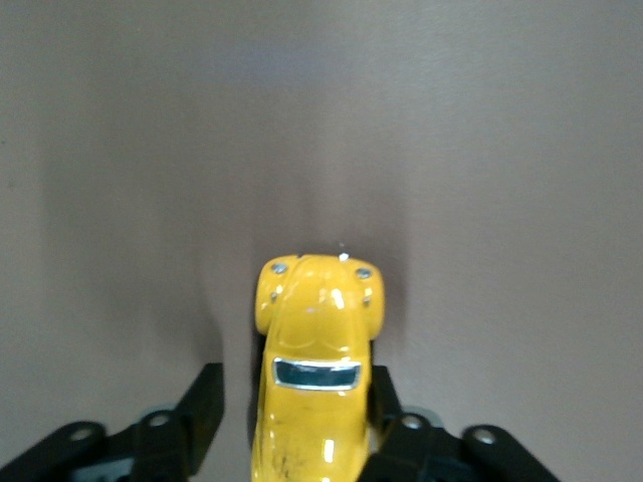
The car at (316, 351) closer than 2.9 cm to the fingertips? No
